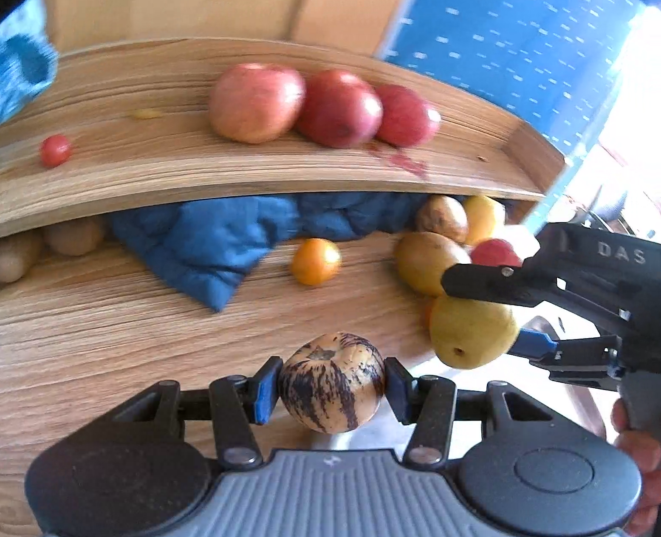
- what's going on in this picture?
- a black and grey gripper is at a wooden surface with assorted fruit around it, and another gripper marked "DAS" is reaching in from the right.
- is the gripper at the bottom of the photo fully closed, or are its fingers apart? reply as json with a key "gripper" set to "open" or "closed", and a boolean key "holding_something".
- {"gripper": "open", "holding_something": true}
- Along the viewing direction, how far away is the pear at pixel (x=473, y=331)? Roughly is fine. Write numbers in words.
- Sixteen centimetres.
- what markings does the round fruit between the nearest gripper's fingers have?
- it's pale with dark purple, streaky stripes.
